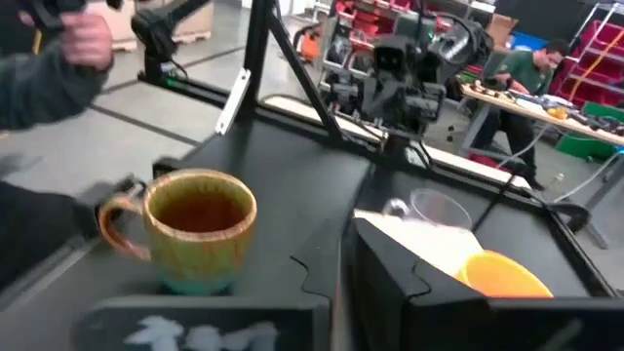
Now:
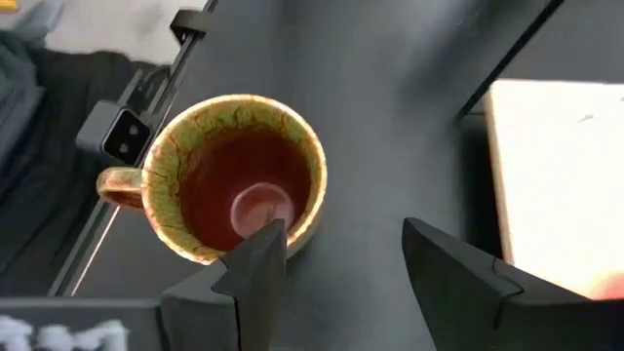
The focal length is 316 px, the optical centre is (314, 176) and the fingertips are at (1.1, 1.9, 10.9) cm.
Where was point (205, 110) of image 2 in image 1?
[190, 178]
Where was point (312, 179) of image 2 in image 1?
[245, 220]
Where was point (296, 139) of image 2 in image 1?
[239, 200]
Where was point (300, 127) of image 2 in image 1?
[245, 192]
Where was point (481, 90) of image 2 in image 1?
[349, 214]
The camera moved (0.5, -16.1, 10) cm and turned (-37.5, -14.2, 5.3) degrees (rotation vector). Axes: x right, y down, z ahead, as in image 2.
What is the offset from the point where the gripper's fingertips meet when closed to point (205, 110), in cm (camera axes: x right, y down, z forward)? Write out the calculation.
Match in image 1: (190, 178)
Lens distortion: small
Without the rotation = (190, 178) rotated by (37.5, 14.2, -5.3) degrees = (249, -44)
Disparity in y = -44 - 110 = -154 px
Pixels from centre = -44 - 176 = -220 px
Depth = (focal length * move down - pixels from centre * move ahead) / disparity = (316 * (-16.1) - (-220) * 10) / (-154) = (-5087.6 - (-2200)) / (-154) = -2887.6 / (-154) = 18.8 cm
Right of the camera = (x - centre x) * depth / focal length = (205 - 314) * 18.8 / 316 = -6.5 cm
Down from the camera = (y - centre y) * depth / focal length = (110 - 176) * 18.8 / 316 = -3.9 cm
From the fingertips = (right, down, depth) - fingertips = (-6.5, -3.9, 18.8) - (1.1, 1.9, 10.9) = (-7.6, -5.8, 7.9) cm
Would the fingertips close on that exact spot? no
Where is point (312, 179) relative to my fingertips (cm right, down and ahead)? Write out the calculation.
Match in image 1: (245, 220)
Lens distortion: small
Without the rotation = (245, 220) rotated by (37.5, 14.2, -5.3) degrees = (318, 1)
Disparity in y = 1 - 179 = -178 px
Pixels from centre = 1 - 176 = -175 px
Depth = (focal length * move down - pixels from centre * move ahead) / disparity = (316 * (-16.1) - (-175) * 10) / (-178) = (-5087.6 - (-1750)) / (-178) = -3337.6 / (-178) = 18.8 cm
Right of the camera = (x - centre x) * depth / focal length = (312 - 314) * 18.8 / 316 = -0.1 cm
Down from the camera = (y - centre y) * depth / focal length = (179 - 176) * 18.8 / 316 = 0.2 cm
From the fingertips = (right, down, depth) - fingertips = (-0.1, 0.2, 18.8) - (1.1, 1.9, 10.9) = (-1.2, -1.7, 7.9) cm
Would the fingertips close on that exact spot? no
